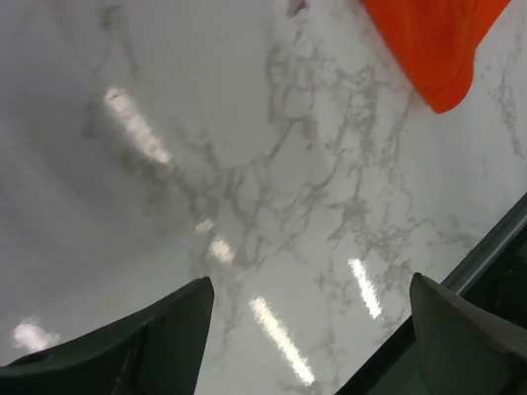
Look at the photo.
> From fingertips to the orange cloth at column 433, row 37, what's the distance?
0.158 m
